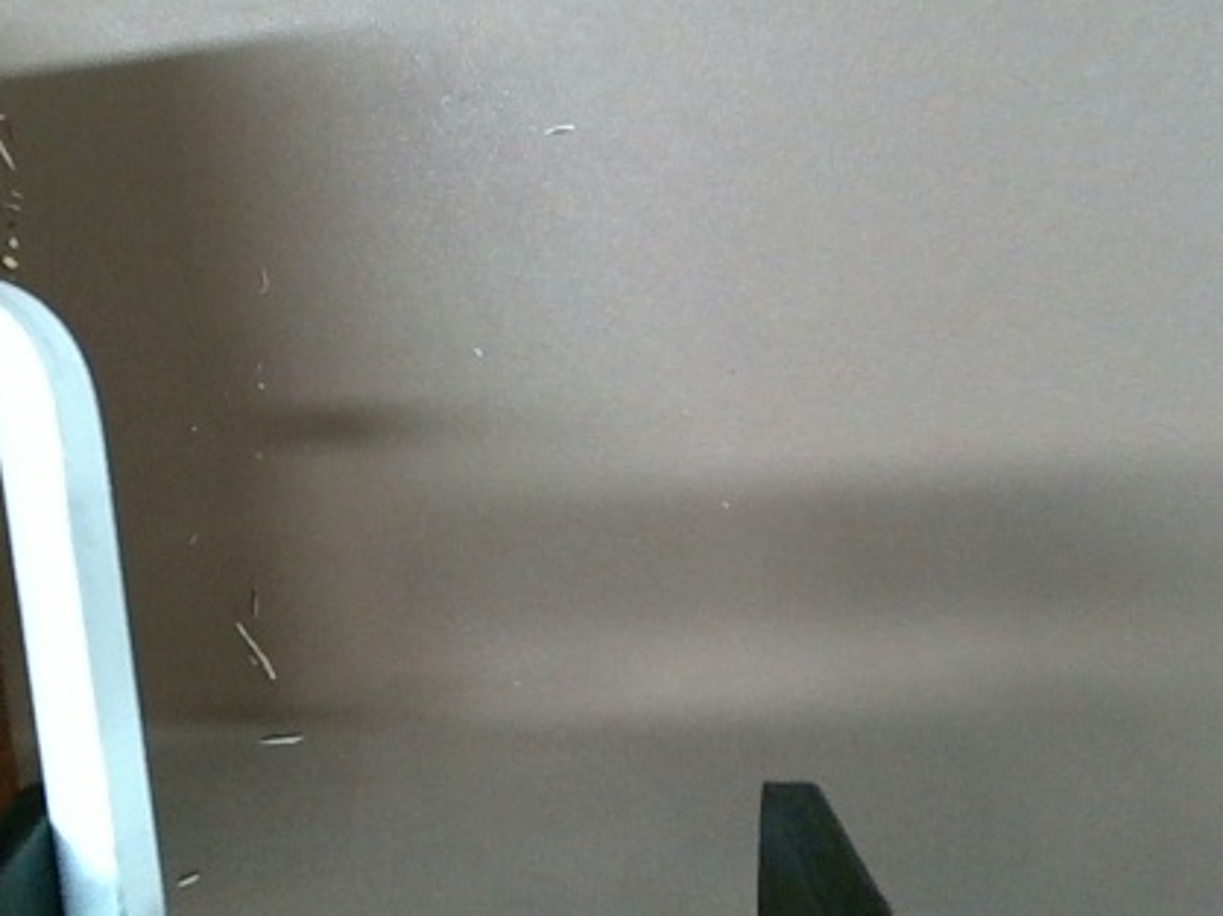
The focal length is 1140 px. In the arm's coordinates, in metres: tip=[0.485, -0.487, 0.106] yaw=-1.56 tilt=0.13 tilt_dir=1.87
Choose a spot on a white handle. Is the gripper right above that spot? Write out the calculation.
White handle: pixel (19, 352)
Where the gripper would land: (516, 579)
Offset right in the picture ≈ -0.041 m
Offset up in the picture ≈ 0.069 m
Picture right, in the arm's axes = (cos(yaw), sin(yaw)) = (cos(-1.56), sin(-1.56)) = (0.011, -1.000)
Picture up, in the arm's axes = (-sin(yaw), cos(yaw)) = (1.000, 0.011)
Move = offset right × picture right + offset up × picture up = -0.041 × (0.011, -1.000) + 0.069 × (1.000, 0.011) = (0.069, 0.042) m
Target = tip + move = (0.485, -0.487) + (0.069, 0.042) = (0.554, -0.445) m
Distance to move = √(0.069² + 0.042²) = 0.081 m
Lined up (within 0.02 m)? 0.081 ≥ 0.02, so no
